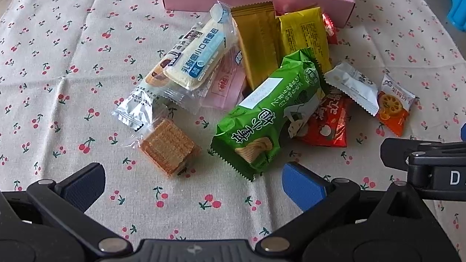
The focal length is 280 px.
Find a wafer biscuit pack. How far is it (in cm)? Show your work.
Position in the image: (167, 147)
Edges: (143, 127), (186, 167)
Size in the image = √((186 - 143)² + (167 - 127)²) = 59 px
Actual size ≈ 4.9 cm
Distance from the camera = focal length × actual size / size in the image = 280 × 4.9 / 59 = 23.3 cm
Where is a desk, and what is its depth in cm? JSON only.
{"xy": [40, 56], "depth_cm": 32.0}
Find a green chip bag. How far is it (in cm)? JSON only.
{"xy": [270, 115], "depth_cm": 19.4}
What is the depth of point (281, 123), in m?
0.198
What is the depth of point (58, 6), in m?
0.377
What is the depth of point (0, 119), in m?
0.269
